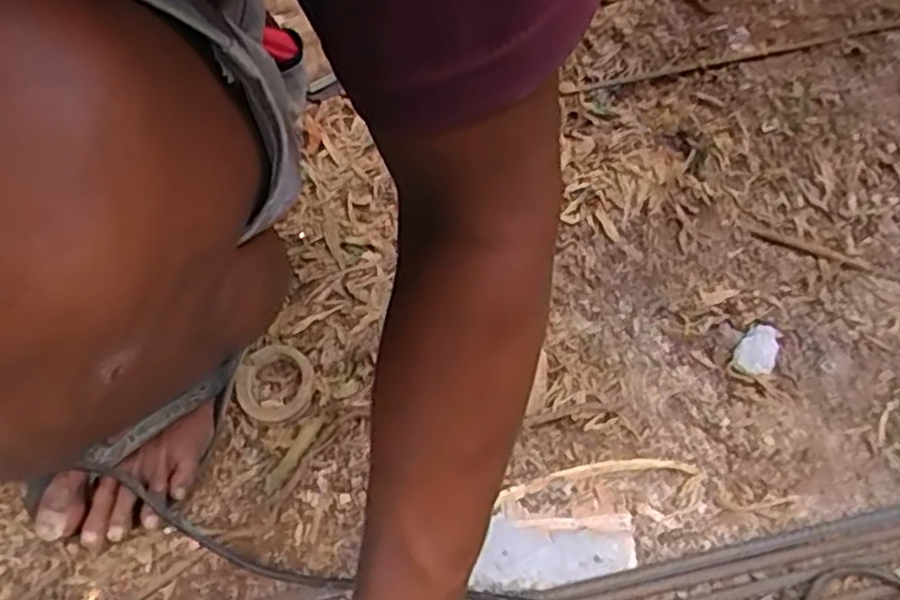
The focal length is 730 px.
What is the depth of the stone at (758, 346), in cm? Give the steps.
Edges: (757, 324), (757, 376)
True span: about 4.5 cm
Span in the image = 376 - 324 = 52 px
Depth = focal length * true span / span in the image = 730 * 4.5 / 52 = 63.2 cm
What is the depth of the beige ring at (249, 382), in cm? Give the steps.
Edges: (234, 381), (315, 381)
True span: about 6.9 cm
Span in the image = 315 - 234 = 81 px
Depth = focal length * true span / span in the image = 730 * 6.9 / 81 = 62.2 cm
